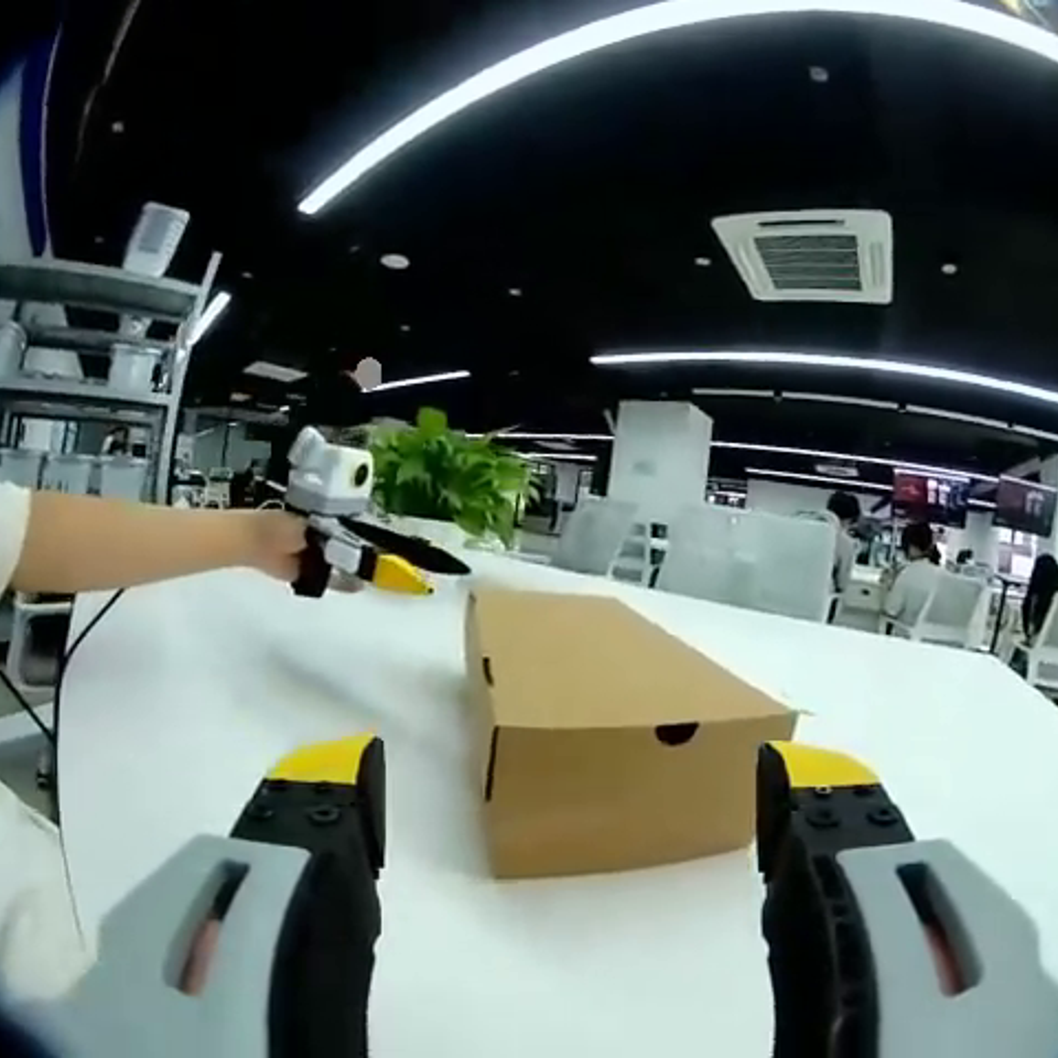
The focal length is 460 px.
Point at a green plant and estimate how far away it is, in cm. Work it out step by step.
Location: (446, 474)
Endpoints: (437, 519), (460, 432)
Span in pixels = √((460 - 437)² + (519 - 432)²) = 90 px
Physical span ≈ 17.1 cm
Depth = focal length · physical span / span in pixels = 460 · 17.1 / 90 = 87.4 cm
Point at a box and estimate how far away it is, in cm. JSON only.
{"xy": [618, 739], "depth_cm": 18.7}
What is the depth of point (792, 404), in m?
4.571
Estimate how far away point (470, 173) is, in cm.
192.2
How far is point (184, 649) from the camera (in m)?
0.350
